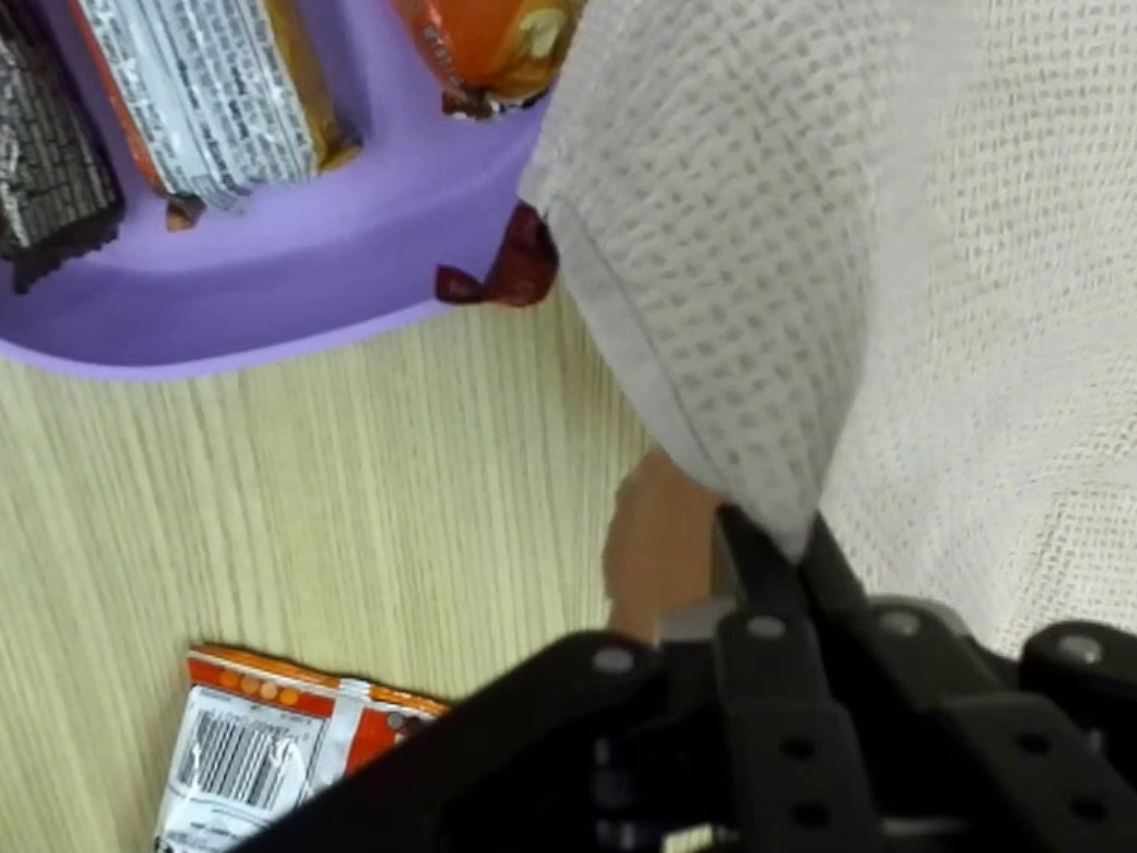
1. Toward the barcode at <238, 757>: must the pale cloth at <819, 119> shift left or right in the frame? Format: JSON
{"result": "left"}
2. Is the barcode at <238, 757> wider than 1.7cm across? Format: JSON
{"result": true}
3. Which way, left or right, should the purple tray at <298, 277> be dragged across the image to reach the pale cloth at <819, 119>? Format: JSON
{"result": "right"}
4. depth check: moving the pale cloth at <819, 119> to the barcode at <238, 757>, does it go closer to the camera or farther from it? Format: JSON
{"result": "farther"}
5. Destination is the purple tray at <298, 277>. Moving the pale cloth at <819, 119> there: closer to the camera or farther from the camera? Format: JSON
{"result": "farther"}
